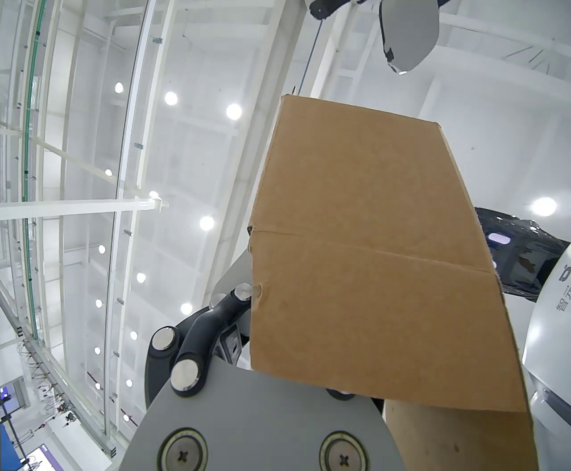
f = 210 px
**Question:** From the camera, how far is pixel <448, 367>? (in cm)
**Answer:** In this image, the depth of pixel <448, 367> is roughly 5.4 cm.

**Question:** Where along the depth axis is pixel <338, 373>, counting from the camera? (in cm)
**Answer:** Pixel <338, 373> appears at a camera distance of 5.6 cm.

